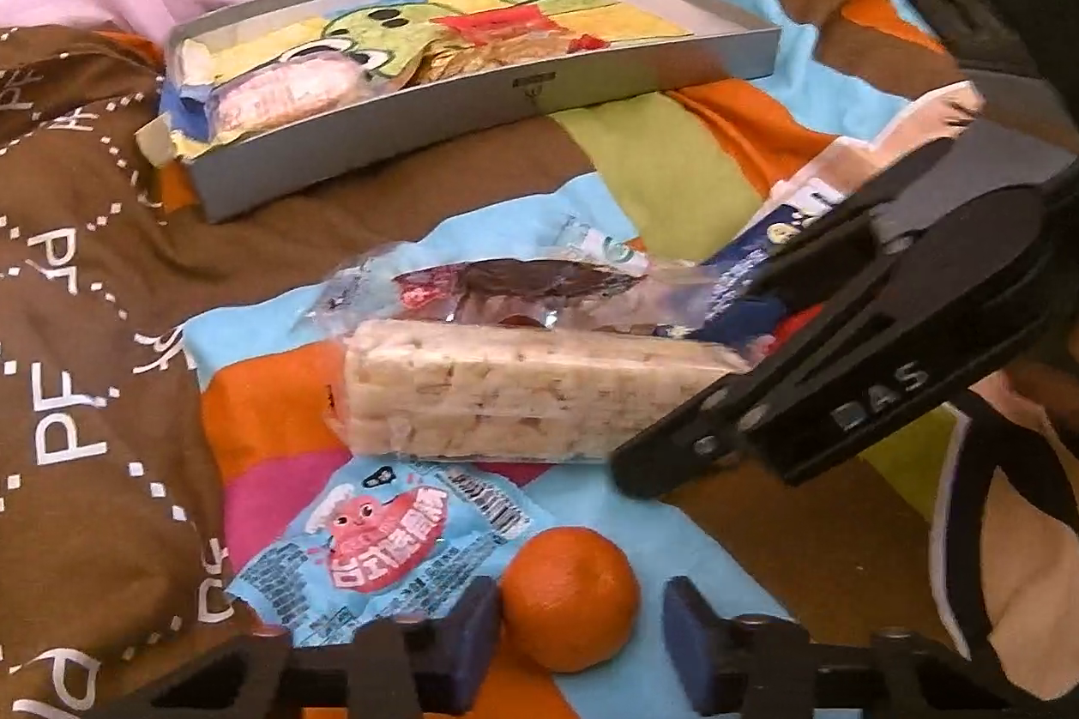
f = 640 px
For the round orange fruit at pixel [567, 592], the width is 0.03 metres.
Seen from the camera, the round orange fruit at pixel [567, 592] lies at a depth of 0.15 metres.
